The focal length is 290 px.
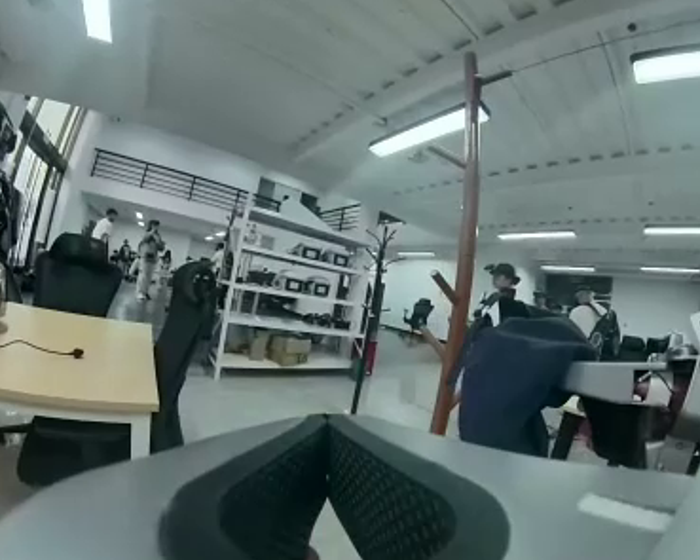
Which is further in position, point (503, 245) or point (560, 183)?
point (503, 245)

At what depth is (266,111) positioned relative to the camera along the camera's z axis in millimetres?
2736

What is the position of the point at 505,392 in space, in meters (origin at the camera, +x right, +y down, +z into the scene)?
(0.133, 0.095, 0.221)

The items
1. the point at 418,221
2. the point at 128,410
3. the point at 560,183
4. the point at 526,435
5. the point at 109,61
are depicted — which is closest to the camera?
the point at 526,435

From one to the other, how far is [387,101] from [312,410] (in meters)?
2.801

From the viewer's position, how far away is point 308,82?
2.224m

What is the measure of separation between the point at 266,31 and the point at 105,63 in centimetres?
169.0

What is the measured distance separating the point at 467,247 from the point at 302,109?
9.195 feet

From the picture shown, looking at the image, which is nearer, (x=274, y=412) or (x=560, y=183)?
(x=274, y=412)

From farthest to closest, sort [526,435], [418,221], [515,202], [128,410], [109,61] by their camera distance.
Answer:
1. [418,221]
2. [515,202]
3. [109,61]
4. [128,410]
5. [526,435]

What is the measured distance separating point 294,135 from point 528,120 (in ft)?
8.315

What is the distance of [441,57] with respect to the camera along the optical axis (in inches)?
67.73

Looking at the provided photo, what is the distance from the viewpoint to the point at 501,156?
2912mm

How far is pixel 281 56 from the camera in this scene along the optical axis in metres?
1.890

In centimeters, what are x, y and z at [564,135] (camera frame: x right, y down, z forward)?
(206.4, -135.4, 223.2)

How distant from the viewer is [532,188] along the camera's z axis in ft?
11.227

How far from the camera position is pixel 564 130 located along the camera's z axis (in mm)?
2157

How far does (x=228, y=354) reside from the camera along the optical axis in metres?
3.102

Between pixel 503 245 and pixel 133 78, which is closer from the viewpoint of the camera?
pixel 133 78

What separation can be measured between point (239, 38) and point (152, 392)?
7.906 feet

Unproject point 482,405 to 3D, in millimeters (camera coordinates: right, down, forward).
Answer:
(118, 110, 231)

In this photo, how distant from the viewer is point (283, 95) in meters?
2.445

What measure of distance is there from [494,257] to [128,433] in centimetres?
632.3
